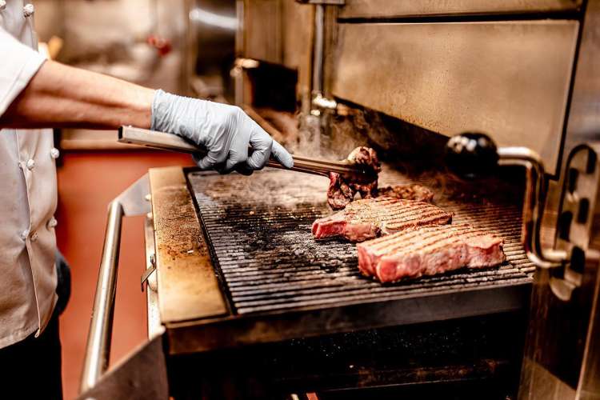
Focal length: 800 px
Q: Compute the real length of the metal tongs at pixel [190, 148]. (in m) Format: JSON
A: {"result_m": 0.348}
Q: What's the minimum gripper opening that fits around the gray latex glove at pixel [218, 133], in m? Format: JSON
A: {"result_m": 0.094}
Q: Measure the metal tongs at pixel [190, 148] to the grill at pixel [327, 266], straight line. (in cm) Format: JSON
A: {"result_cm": 24.8}
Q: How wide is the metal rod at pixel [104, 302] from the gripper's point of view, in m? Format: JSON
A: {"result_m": 0.025}
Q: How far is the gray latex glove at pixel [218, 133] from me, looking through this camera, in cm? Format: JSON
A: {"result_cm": 109.7}
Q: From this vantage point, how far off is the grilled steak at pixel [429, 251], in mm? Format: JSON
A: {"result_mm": 1026}
